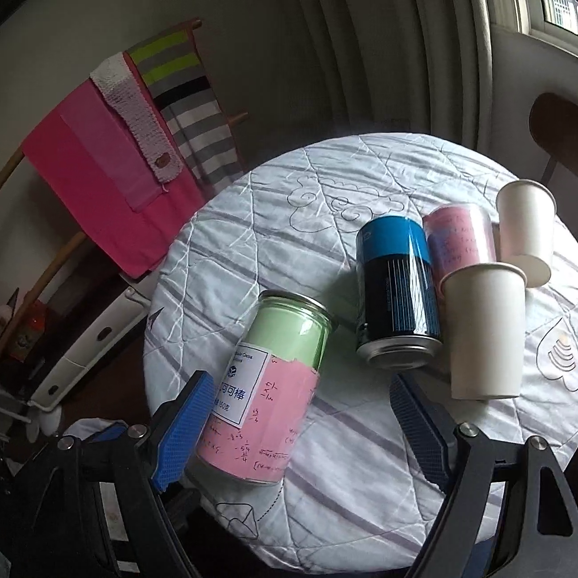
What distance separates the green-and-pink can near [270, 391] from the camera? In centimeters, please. 16.6
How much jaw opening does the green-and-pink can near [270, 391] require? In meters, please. 0.061
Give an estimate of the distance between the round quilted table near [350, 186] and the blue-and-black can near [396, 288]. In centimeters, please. 20.6
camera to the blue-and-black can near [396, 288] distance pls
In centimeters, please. 17.7
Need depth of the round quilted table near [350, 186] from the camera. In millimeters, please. 327
